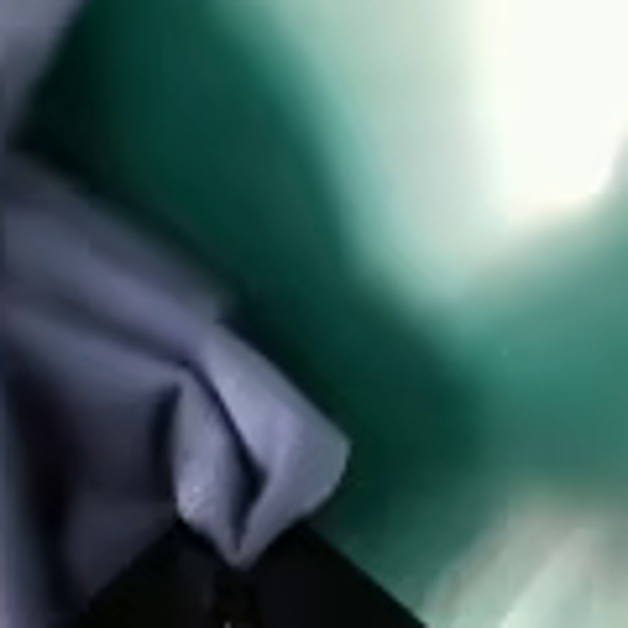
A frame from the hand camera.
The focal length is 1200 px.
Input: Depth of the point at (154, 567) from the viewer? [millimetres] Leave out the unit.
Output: 135
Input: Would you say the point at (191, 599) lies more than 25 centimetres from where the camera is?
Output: No
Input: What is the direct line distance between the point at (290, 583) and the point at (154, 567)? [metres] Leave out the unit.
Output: 0.016
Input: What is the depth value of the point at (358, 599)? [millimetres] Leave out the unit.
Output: 128
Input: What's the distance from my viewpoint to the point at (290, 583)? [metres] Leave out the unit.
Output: 0.133
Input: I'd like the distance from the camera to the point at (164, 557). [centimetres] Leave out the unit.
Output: 13.8
